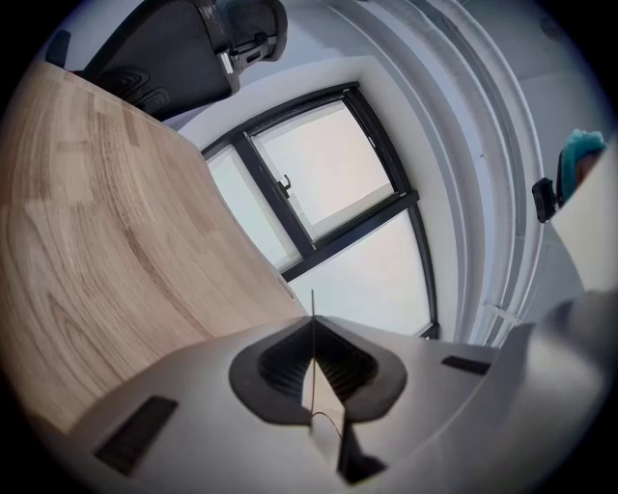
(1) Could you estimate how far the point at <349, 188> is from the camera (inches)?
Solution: The camera is 35.5 in from the point at <349, 188>.
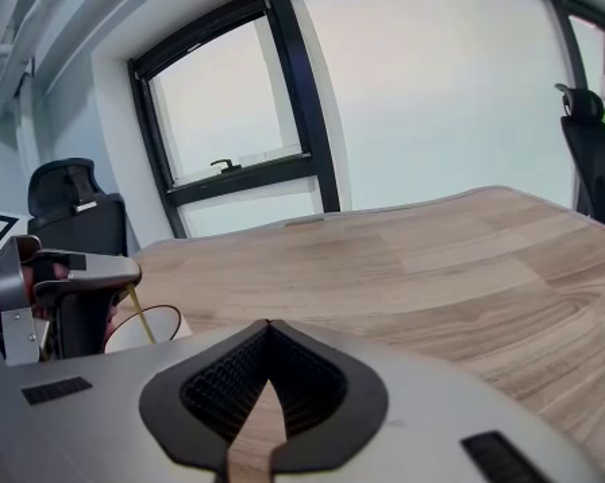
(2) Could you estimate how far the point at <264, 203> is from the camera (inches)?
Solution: The camera is 39.3 in from the point at <264, 203>.
